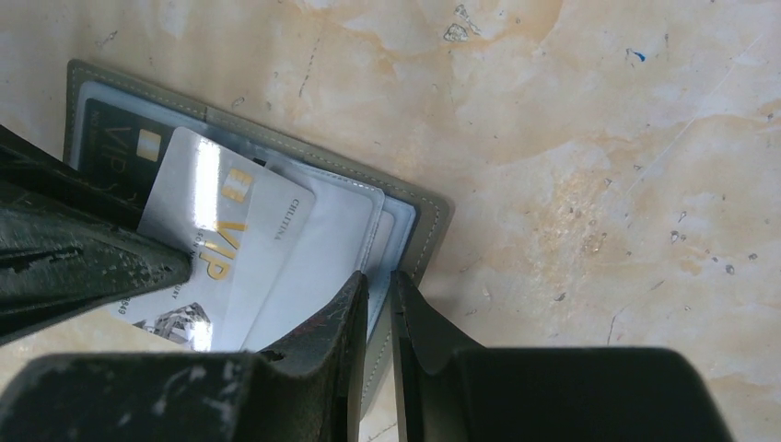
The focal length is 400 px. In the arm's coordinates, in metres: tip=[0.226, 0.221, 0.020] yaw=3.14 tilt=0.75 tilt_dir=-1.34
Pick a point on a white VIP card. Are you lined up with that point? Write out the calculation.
White VIP card: pixel (226, 211)
Going straight down, the gripper lands at: (382, 275)
Offset right in the image ≈ -0.059 m
Offset up in the image ≈ 0.024 m
Image right, in the arm's axes = (cos(yaw), sin(yaw)) = (cos(3.14), sin(3.14)) = (-1.000, 0.002)
Image up, in the arm's axes = (-sin(yaw), cos(yaw)) = (-0.002, -1.000)
Move = offset right × image right + offset up × image up = -0.059 × (-1.000, 0.002) + 0.024 × (-0.002, -1.000) = (0.059, -0.024) m
Target = tip + move = (0.226, 0.221) + (0.059, -0.024) = (0.285, 0.197) m
Distance to move = √(0.059² + (-0.024)²) = 0.064 m
Lined up (within 0.02 m)? 0.064 ≥ 0.02, so no
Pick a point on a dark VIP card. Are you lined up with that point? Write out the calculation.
Dark VIP card: pixel (125, 140)
Going straight down, the gripper lands at: (382, 275)
Offset right in the image ≈ -0.107 m
Offset up in the image ≈ 0.051 m
Image right, in the arm's axes = (cos(yaw), sin(yaw)) = (cos(3.14), sin(3.14)) = (-1.000, 0.002)
Image up, in the arm's axes = (-sin(yaw), cos(yaw)) = (-0.002, -1.000)
Move = offset right × image right + offset up × image up = -0.107 × (-1.000, 0.002) + 0.051 × (-0.002, -1.000) = (0.107, -0.051) m
Target = tip + move = (0.226, 0.221) + (0.107, -0.051) = (0.333, 0.170) m
Distance to move = √(0.107² + (-0.051)²) = 0.119 m
Lined up (within 0.02 m)? 0.119 ≥ 0.02, so no
